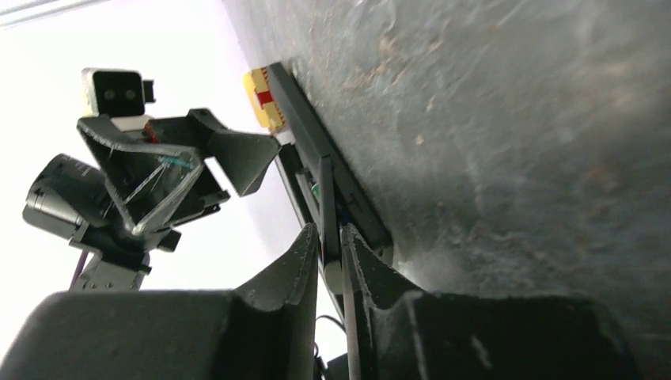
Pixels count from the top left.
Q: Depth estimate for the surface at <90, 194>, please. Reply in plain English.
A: It's about 31.9 cm away.
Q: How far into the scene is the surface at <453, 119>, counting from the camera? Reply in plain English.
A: 6.4 cm from the camera.
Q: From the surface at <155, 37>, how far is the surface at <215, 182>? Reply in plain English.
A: Around 54.3 cm.
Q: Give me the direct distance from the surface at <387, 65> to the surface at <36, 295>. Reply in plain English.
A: The distance is about 91.7 cm.
